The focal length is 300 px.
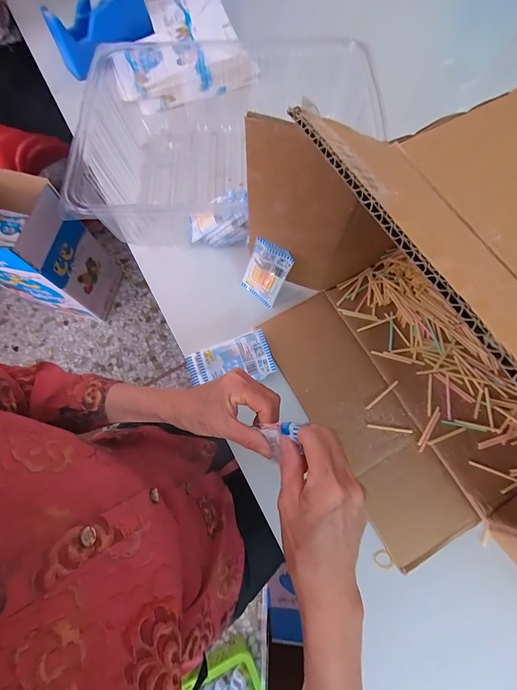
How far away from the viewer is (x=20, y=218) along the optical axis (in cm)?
92.5

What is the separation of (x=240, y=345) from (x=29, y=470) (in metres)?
0.280

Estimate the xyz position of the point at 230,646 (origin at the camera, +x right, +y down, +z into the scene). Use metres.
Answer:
(-0.081, 0.872, 0.871)

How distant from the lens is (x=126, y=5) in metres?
0.571

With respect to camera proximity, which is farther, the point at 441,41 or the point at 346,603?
the point at 441,41

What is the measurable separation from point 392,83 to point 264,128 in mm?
1070

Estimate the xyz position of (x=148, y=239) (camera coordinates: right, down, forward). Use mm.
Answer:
(-188, -180, 515)

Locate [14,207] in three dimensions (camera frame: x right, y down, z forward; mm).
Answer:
(-730, -411, 904)

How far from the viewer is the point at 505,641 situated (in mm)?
368

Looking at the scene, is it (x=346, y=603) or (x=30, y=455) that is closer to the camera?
(x=346, y=603)

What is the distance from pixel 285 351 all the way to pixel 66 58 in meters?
0.756

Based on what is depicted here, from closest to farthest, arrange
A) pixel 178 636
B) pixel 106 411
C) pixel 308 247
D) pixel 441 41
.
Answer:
pixel 178 636, pixel 106 411, pixel 308 247, pixel 441 41

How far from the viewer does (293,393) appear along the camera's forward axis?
0.450 meters

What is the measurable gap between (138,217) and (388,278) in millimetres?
418

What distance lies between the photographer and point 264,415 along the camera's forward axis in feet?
0.974

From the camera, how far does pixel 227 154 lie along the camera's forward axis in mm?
592

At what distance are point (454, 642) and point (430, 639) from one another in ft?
0.092

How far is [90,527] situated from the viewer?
24.9 cm

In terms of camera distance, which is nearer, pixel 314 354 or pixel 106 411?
pixel 106 411

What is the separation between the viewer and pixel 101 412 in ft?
1.107

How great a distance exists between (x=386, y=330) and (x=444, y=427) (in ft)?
0.516

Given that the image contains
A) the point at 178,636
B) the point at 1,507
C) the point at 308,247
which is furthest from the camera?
the point at 308,247

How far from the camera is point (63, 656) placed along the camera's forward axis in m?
0.185
